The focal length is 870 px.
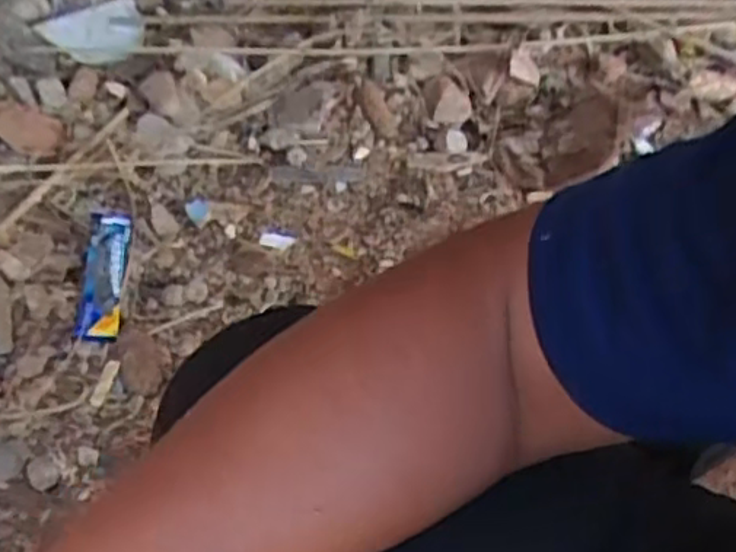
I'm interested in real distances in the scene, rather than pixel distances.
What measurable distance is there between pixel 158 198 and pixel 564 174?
1.762 feet

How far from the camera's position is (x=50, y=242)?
1042 millimetres

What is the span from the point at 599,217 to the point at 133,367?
707 millimetres

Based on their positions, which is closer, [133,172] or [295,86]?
[133,172]

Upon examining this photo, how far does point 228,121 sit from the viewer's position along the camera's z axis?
123.4 cm

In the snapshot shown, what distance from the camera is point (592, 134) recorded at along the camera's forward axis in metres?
1.160

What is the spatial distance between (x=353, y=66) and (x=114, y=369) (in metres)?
0.589

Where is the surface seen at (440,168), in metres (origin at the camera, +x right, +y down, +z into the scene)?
(0.097, -0.143, 1.162)

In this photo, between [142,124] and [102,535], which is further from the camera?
[142,124]

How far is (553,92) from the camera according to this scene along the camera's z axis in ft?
4.125

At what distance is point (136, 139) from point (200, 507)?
3.112 feet

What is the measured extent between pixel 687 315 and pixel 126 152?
96.9 centimetres

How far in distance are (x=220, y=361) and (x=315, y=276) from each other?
0.571 meters

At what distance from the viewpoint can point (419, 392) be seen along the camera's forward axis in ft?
1.038

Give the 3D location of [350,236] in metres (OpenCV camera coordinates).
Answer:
(-0.022, -0.049, 1.088)

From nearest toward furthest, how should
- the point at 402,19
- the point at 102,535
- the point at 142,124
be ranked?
the point at 102,535, the point at 142,124, the point at 402,19

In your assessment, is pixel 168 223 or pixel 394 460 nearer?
pixel 394 460

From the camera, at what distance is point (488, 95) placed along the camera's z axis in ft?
4.086

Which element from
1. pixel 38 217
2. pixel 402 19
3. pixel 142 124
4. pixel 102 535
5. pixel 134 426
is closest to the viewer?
pixel 102 535

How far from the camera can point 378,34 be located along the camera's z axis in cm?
128.9

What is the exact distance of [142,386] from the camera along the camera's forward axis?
3.026 feet

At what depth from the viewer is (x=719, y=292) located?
0.281 meters

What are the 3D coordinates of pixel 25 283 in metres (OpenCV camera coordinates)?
(-0.396, 0.008, 0.993)
